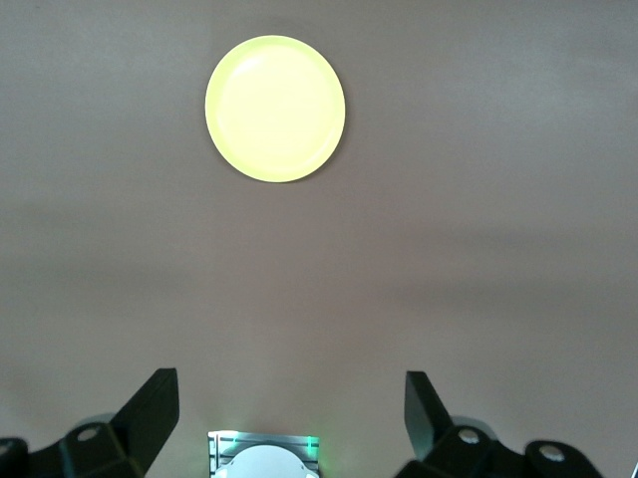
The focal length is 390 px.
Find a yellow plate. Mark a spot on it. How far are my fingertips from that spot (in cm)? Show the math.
Where the fingertips would meet: pixel (296, 380), depth: about 16.4 cm
Yellow plate: pixel (275, 108), depth: about 52.0 cm
Ahead = object depth - fingertip depth = 52.0 - 16.4 = 35.6 cm
Right of the fingertips: about -5.1 cm
Down from the fingertips: about -23.9 cm
Distance = sqrt(ahead^2 + right^2 + down^2) = sqrt(35.6^2 + (-5.1)^2 + (-23.9)^2) = 43.2 cm
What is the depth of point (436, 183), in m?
0.55
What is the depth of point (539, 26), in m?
0.49
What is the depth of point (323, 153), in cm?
53.2
